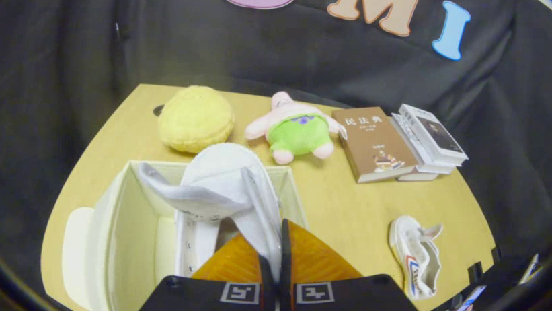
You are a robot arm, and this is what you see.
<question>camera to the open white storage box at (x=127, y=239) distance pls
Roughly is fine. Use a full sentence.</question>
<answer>Along the camera's viewing axis, the open white storage box at (x=127, y=239) is 8 inches out.</answer>
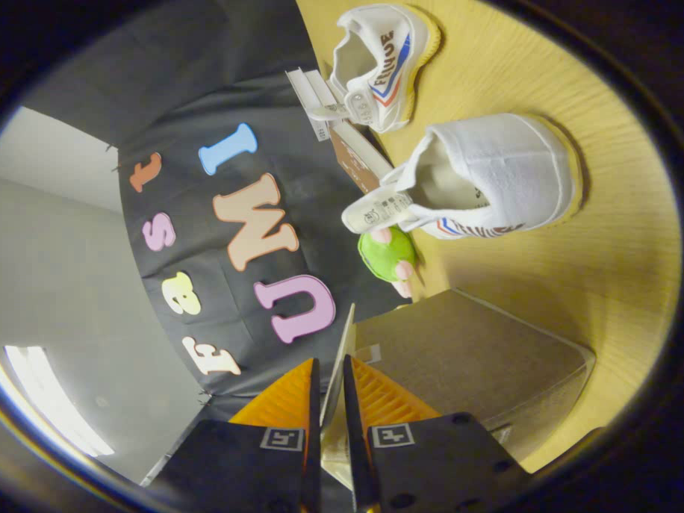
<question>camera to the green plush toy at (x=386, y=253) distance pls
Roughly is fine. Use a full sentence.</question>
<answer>Along the camera's viewing axis, the green plush toy at (x=386, y=253) is 19 inches out.</answer>
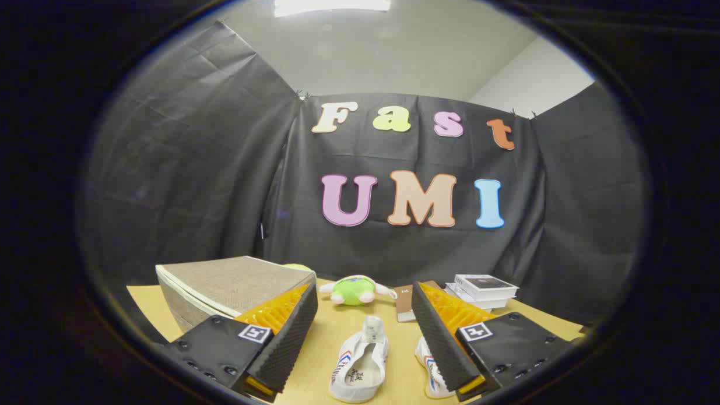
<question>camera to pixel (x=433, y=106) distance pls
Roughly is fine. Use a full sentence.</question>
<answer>Along the camera's viewing axis, pixel (x=433, y=106) is 44 inches out.</answer>
